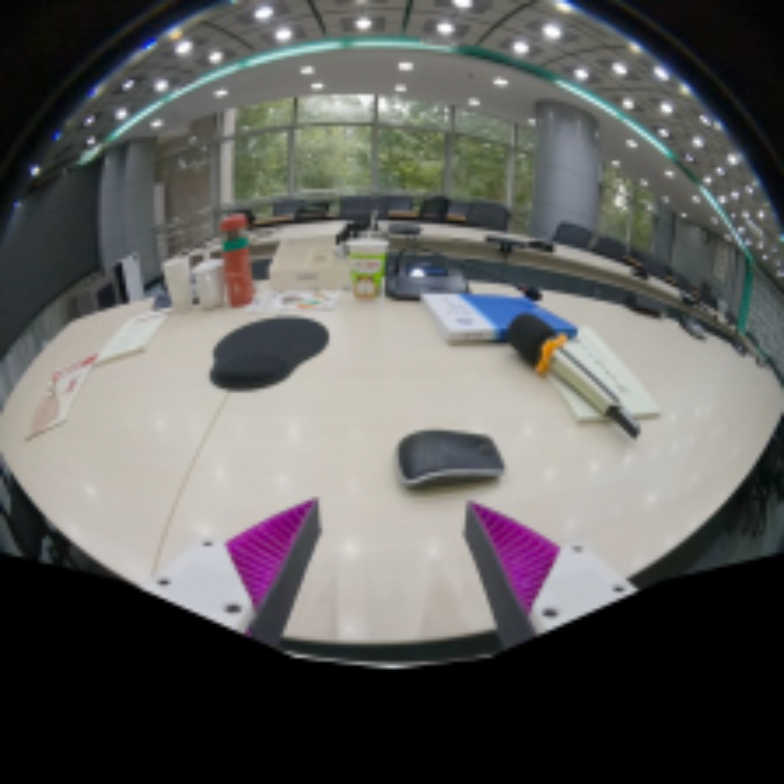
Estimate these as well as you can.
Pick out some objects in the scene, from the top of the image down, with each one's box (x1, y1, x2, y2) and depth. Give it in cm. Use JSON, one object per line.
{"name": "black chair", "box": [420, 196, 452, 224], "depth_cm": 258.8}
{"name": "black chair", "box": [382, 196, 413, 217], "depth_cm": 415.9}
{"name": "black chair", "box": [466, 200, 511, 231], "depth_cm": 276.3}
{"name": "black chair", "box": [273, 200, 304, 220], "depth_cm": 370.7}
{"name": "black chair", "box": [294, 203, 329, 224], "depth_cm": 249.6}
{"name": "red bottle", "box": [220, 214, 256, 308], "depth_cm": 54.7}
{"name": "black chair", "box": [553, 220, 592, 248], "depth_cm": 283.6}
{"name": "black chair", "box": [592, 234, 626, 262], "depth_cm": 294.0}
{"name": "black electronic device", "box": [385, 256, 469, 301], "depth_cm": 70.0}
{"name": "blue book", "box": [420, 294, 578, 343], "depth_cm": 55.4}
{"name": "black microphone", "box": [508, 315, 640, 438], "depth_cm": 41.7}
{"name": "black mouse pad", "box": [210, 318, 329, 392], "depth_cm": 44.9}
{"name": "white paper notepad", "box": [550, 326, 662, 420], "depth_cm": 51.8}
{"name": "black electronic device", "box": [399, 430, 504, 486], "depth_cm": 27.6}

